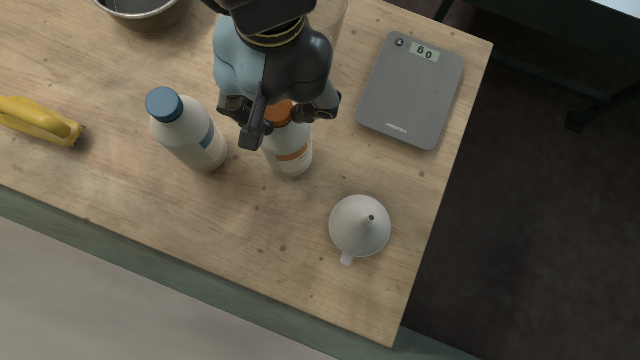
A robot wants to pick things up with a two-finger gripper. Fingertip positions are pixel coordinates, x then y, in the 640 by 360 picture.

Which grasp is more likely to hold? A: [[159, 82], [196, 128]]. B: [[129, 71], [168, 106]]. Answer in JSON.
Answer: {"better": "A", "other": "finger_hits_object"}

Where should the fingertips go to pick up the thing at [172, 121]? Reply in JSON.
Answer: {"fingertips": [[147, 121], [180, 90]]}

